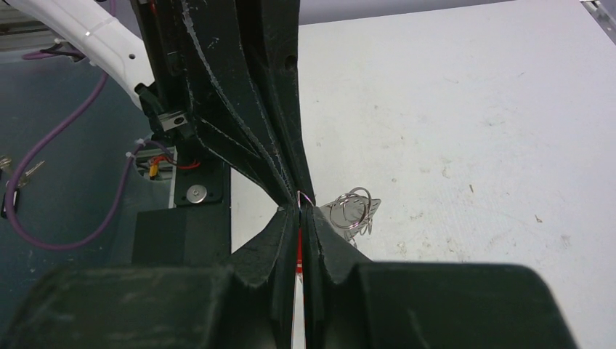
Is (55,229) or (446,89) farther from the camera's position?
(446,89)

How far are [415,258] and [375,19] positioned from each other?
1.563 ft

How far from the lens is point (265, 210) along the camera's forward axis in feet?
1.470

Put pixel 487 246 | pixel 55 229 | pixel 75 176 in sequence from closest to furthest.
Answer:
pixel 487 246
pixel 55 229
pixel 75 176

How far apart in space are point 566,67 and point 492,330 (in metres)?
0.714

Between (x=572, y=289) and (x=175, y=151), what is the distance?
1.872 feet

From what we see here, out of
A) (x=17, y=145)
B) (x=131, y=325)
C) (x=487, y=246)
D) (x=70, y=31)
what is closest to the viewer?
(x=131, y=325)

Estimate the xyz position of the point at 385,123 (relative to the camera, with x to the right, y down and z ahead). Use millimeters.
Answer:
(129, -82, 511)

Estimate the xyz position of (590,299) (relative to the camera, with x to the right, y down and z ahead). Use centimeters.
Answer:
(34.5, 15.3, 37.8)

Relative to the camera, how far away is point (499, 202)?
0.440 meters

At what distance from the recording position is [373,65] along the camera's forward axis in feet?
1.879

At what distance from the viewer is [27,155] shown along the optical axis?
0.479 meters

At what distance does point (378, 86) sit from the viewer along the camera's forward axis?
1.796 feet

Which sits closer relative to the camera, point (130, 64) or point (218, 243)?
point (130, 64)

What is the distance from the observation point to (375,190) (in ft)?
1.493

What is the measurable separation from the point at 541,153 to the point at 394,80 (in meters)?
0.255

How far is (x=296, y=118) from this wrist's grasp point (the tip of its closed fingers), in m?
0.048

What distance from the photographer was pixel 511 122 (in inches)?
19.79

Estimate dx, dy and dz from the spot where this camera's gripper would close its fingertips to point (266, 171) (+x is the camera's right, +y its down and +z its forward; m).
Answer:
(-0.019, -0.019, 0.024)

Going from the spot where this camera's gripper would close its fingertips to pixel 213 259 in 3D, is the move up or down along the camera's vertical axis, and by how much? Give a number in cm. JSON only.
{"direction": "down", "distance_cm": 9.5}

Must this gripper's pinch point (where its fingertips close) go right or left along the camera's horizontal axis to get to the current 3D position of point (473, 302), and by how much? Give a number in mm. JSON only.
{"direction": "right", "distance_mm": 20}

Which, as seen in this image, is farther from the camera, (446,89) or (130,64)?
(446,89)

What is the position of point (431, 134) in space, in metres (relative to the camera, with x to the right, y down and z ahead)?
(0.198, -0.063, 0.498)

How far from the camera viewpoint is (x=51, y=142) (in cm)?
51.6

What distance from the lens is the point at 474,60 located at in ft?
1.862

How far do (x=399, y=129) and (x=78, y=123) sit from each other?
21.26 inches

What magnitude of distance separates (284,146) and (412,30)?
566 millimetres
